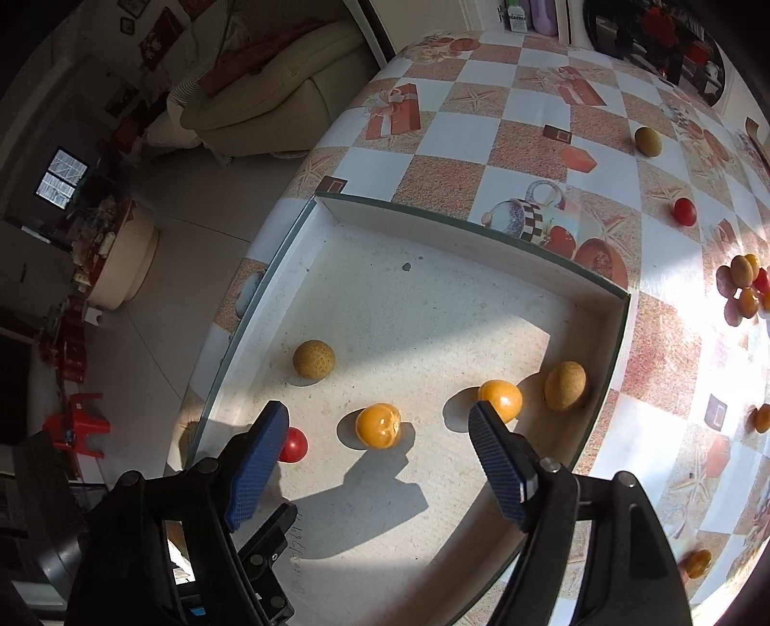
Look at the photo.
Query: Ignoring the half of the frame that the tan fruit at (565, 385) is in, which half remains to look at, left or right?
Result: Left.
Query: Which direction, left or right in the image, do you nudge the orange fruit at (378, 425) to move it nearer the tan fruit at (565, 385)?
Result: Right.
